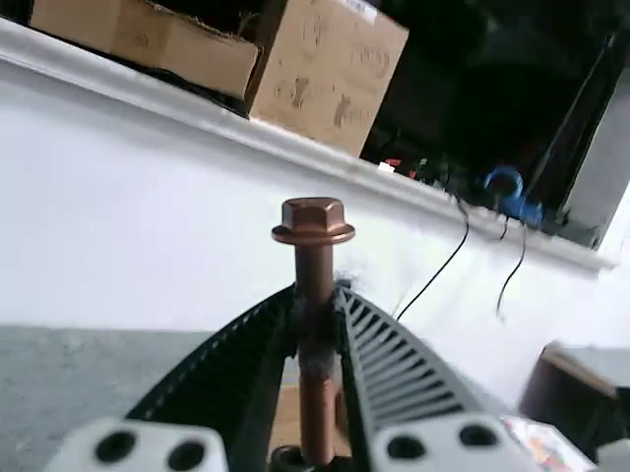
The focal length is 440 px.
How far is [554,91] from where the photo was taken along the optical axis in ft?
3.140

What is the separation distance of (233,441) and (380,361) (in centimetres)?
3.3

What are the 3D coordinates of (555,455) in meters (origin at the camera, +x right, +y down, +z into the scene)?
(0.306, 0.278, 0.564)

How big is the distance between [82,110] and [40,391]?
24.9cm

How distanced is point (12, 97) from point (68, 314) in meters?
0.218

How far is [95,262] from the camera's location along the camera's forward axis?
0.465m

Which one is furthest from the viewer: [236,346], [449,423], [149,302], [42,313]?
[149,302]

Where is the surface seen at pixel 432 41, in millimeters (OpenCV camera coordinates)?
(200, -331, 754)

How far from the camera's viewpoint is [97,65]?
1.244ft

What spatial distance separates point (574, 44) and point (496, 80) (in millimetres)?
189

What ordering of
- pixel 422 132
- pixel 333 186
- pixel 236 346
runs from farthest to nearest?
1. pixel 422 132
2. pixel 333 186
3. pixel 236 346

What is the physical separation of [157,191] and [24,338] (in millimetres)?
190

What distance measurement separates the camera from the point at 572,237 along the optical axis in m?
1.017

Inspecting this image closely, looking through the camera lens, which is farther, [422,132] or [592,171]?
[592,171]

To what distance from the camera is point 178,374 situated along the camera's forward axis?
9.7cm

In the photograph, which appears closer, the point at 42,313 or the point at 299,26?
the point at 42,313

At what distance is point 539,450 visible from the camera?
0.565 m

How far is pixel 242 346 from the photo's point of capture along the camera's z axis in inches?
4.26

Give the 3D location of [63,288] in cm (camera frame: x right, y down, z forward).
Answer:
(-25.7, 5.3, 45.5)

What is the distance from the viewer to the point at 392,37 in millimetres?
613

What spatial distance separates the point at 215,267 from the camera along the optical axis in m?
0.548

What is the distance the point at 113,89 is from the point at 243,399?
38.8 cm

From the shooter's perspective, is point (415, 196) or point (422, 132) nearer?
point (415, 196)
